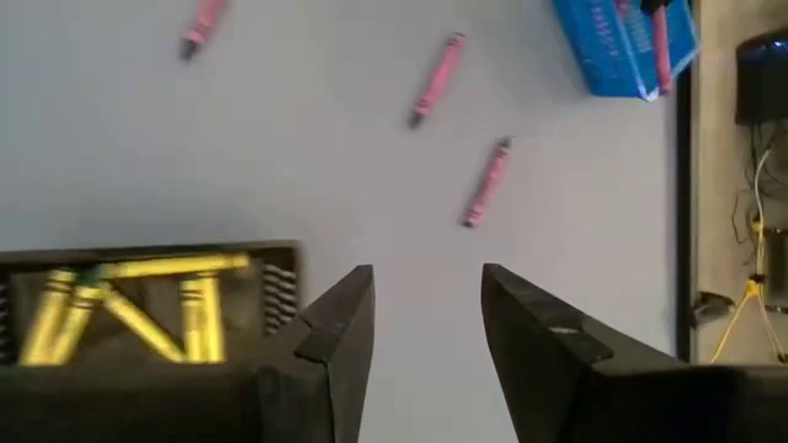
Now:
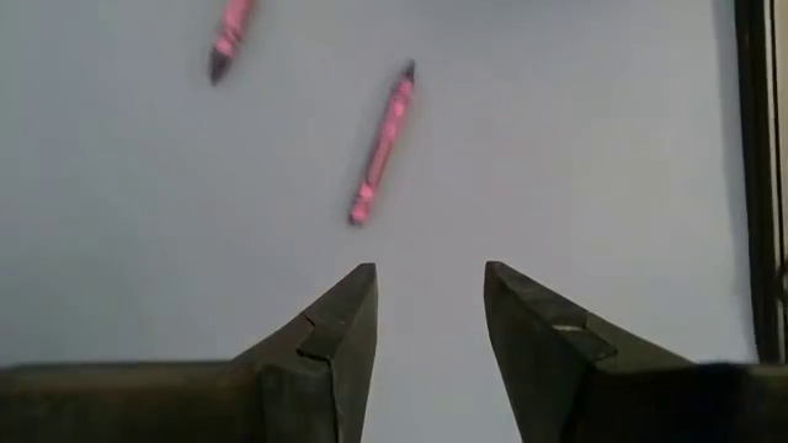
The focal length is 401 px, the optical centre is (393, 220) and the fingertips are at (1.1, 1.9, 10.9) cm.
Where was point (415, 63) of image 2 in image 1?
[510, 139]
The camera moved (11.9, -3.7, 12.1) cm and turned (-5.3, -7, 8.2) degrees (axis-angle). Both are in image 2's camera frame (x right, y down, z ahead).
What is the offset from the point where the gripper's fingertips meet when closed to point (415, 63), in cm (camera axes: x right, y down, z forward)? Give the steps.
Match in image 1: (510, 139)
Lens distortion: small
Without the rotation = (510, 139) rotated by (5.3, 7, -8.2) degrees = (552, 74)
Shift in x = 552 - 415 = 137 px
Pixels from centre = 552 - 393 = 159 px
Depth = (focal length * move right - pixels from centre * move ahead) / shift = (401 * 11.9 - 159 * 12.1) / 137 = (4771.9 - 1923.9) / 137 = 2848 / 137 = 20.8 cm
Right of the camera = (x - centre x) * depth / focal length = (415 - 393) * 20.8 / 401 = 1.1 cm
Down from the camera = (y - centre y) * depth / focal length = (63 - 220) * 20.8 / 401 = -8.1 cm
From the fingertips = (right, down, depth) - fingertips = (1.1, -8.1, 20.8) - (1.1, 1.9, 10.9) = (0.0, -10.0, 9.9) cm
Would the fingertips close on that exact spot? no
